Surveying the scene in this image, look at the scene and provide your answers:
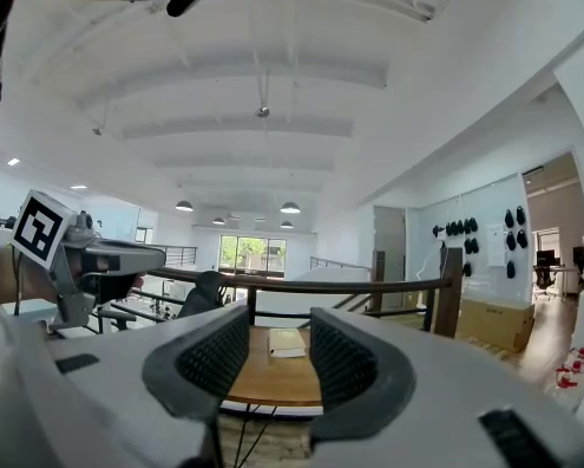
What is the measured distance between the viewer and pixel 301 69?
5.843ft

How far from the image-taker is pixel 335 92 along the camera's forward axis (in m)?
2.289

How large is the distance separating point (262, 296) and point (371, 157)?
2.648 meters

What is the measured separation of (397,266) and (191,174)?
239.21 inches

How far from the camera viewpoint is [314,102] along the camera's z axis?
2.532 metres

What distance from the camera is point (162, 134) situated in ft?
9.620

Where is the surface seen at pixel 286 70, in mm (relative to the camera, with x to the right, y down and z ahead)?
(-49, -2121, 1781)

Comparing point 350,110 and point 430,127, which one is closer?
point 430,127

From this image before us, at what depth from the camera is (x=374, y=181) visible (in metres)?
2.429

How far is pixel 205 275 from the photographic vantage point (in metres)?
0.995

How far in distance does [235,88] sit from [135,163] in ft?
12.558

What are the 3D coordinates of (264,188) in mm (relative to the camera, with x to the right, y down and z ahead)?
(-860, -1441, 5491)

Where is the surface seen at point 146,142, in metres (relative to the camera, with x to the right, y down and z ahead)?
(-3.565, -2.197, 3.252)

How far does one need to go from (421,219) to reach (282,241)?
432.6 cm

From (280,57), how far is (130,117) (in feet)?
10.904

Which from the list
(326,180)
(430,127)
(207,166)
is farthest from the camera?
(326,180)

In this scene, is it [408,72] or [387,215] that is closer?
[408,72]

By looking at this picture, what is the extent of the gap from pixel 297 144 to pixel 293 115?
896 millimetres

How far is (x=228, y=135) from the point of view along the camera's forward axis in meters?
3.352

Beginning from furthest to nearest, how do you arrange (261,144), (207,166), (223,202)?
(223,202), (207,166), (261,144)

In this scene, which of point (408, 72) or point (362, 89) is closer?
point (408, 72)

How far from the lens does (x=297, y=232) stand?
6597 millimetres

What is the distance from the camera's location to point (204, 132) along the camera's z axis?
3.213 metres
